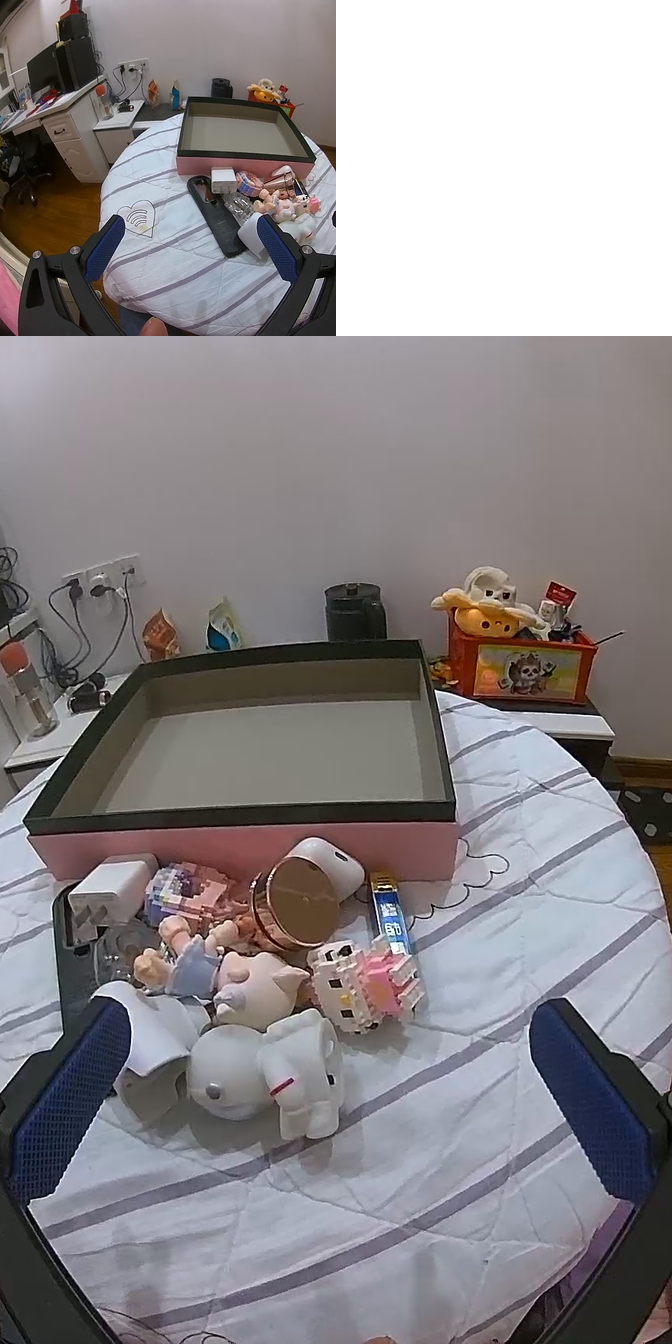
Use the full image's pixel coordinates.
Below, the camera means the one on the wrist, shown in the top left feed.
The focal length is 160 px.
A straight line from the long black case seen at (218, 222) to the charger seen at (222, 180) would be 0.07 meters long.
The charger seen at (222, 180) is roughly 0.04 meters across.
The image puts the charger seen at (222, 180) at a depth of 0.24 meters.
The physical width of the long black case seen at (218, 222) comes out to 0.04 meters.
